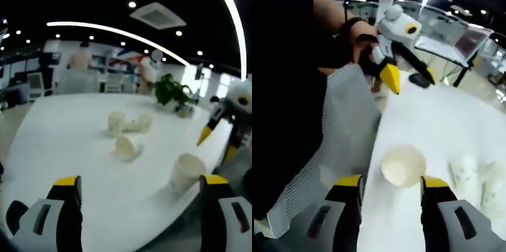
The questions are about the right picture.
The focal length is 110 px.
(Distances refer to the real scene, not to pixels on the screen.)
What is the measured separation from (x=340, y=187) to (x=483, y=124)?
0.578 m

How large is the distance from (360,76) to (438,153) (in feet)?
0.914

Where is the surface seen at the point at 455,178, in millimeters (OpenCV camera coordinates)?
(194, 137, 219)

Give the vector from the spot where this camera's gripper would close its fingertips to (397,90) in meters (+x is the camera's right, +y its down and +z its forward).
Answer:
(0.002, -0.109, 0.031)

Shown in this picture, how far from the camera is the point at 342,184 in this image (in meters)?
0.086

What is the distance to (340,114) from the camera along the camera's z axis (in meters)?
0.210

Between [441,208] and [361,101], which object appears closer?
[441,208]

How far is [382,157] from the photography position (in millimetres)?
259

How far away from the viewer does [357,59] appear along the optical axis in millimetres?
218

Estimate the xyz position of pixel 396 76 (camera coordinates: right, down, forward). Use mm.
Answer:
(23, -75, 154)

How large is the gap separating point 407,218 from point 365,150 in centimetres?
20.1

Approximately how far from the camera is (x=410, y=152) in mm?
180

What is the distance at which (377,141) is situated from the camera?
282 mm

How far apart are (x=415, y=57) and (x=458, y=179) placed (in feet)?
1.049

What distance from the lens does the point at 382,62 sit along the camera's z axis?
6.38 inches

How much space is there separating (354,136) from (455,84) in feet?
2.315

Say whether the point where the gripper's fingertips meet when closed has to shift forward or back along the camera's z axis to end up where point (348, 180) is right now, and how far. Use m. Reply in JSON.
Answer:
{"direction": "back", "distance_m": 0.030}

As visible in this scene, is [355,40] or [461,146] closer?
[355,40]

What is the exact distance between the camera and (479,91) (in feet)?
6.726

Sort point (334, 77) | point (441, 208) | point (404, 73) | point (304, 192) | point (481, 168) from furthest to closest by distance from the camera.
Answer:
point (404, 73) > point (481, 168) > point (334, 77) > point (304, 192) > point (441, 208)

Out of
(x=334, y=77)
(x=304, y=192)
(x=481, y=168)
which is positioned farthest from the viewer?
(x=481, y=168)

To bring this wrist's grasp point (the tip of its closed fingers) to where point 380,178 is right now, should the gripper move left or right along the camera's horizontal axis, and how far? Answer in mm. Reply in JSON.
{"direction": "left", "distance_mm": 24}

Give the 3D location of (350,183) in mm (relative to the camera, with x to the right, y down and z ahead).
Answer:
(-28, 52, 90)

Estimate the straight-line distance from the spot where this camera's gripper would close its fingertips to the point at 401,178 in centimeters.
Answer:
4.1

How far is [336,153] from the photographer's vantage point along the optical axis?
0.678 feet

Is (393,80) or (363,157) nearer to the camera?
(393,80)

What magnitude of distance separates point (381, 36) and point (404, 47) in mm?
68
